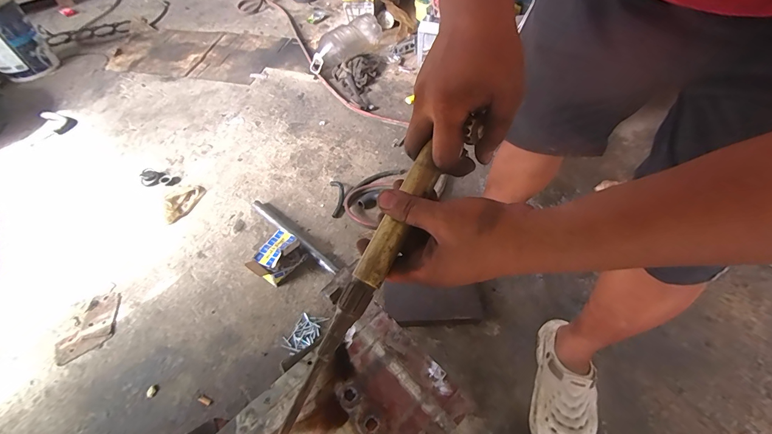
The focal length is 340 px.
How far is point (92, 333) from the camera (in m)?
0.95
